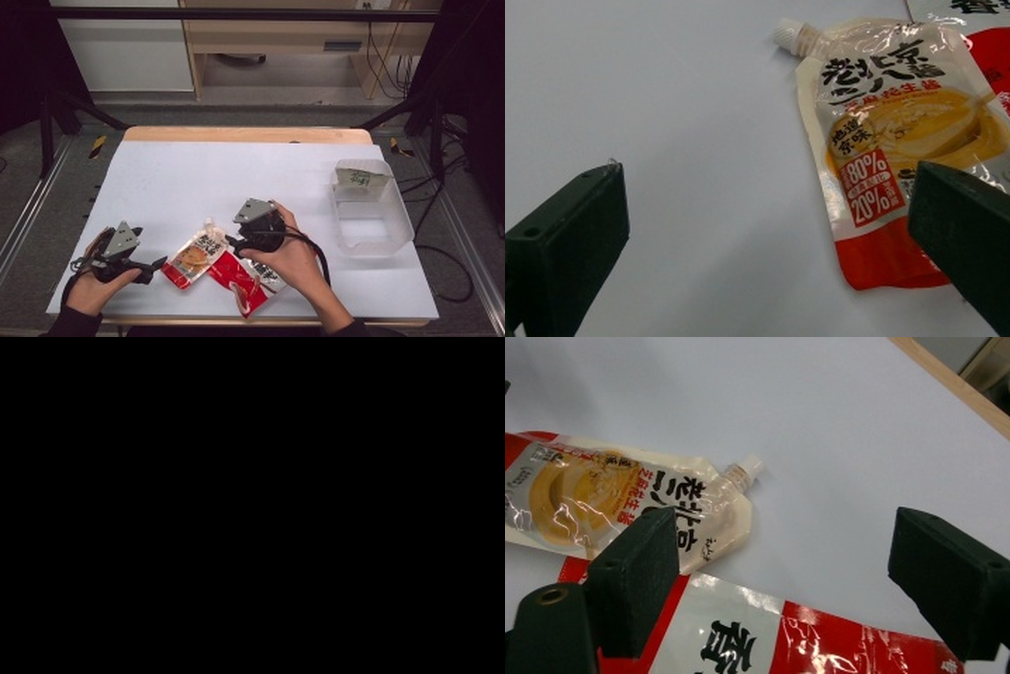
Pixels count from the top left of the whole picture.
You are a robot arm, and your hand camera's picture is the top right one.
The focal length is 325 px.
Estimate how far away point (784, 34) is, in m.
0.204
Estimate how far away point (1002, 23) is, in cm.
18.3
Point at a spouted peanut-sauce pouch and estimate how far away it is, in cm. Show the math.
Position in the image: (895, 142)
Opposite edges: (817, 166), (1005, 111)
Apparent span = √((1005 - 817)² + (166 - 111)²) = 196 px
Actual span ≈ 8.7 cm
Depth = focal length × actual span / apparent span = 325 × 8.7 / 196 = 14.4 cm
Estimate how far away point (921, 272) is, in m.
0.120
